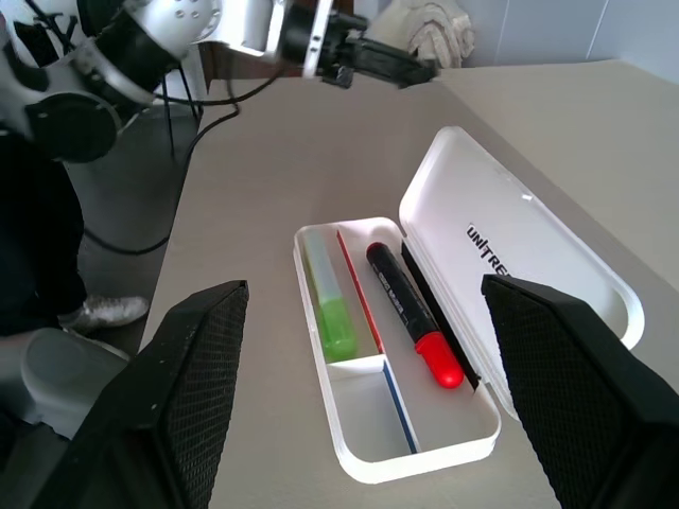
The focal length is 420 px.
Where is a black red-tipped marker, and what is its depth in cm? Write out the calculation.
Position in the image: (413, 314)
Opposite edges: (402, 323), (425, 309)
Size in the image = sqrt((425 - 402)**2 + (323 - 309)**2) = 27 px
True size ~ 1.7 cm
Depth = focal length * true size / size in the image = 420 * 1.7 / 27 = 26.4 cm
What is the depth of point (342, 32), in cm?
34.3
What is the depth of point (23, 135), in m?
0.315
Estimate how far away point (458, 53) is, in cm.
132.1
